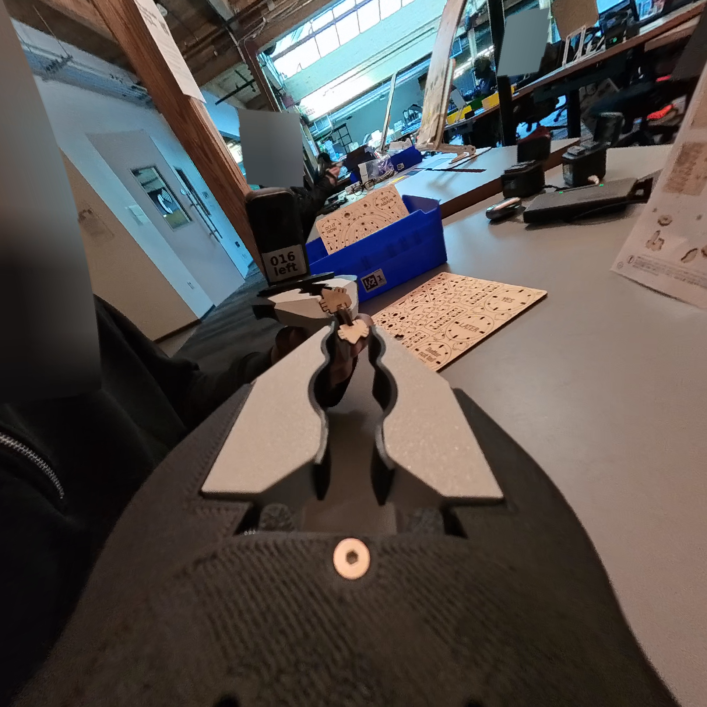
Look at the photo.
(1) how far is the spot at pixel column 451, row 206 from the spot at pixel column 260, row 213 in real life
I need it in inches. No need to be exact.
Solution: 25
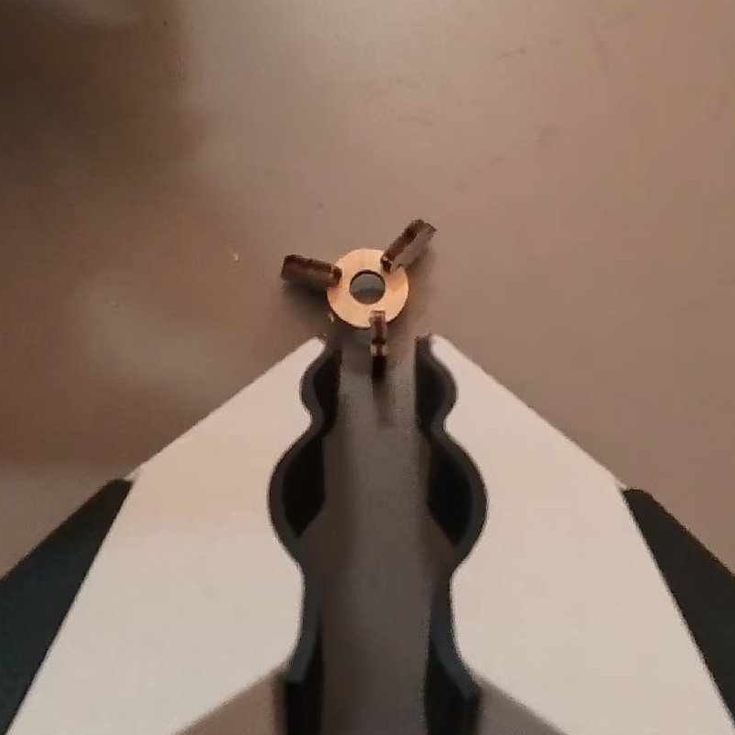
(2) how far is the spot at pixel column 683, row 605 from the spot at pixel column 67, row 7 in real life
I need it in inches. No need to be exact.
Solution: 7
